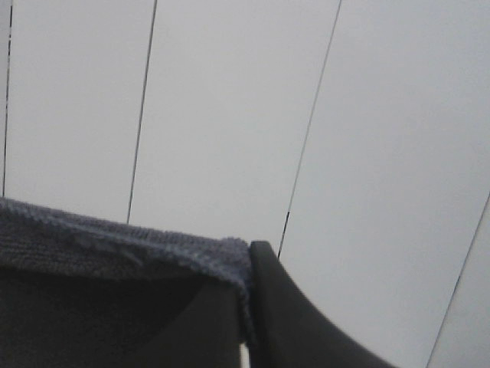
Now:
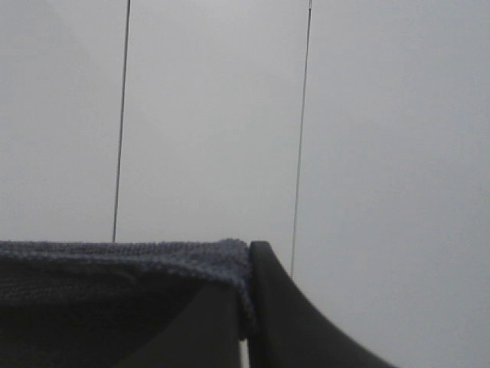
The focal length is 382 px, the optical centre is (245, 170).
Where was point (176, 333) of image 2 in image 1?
on the gripper
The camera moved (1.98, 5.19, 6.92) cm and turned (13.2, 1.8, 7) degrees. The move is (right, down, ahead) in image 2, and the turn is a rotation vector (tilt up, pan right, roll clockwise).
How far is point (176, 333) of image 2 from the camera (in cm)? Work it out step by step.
In image 1: it moves with the camera, so can't triangulate
Depth by eye ≈ 6.8 cm
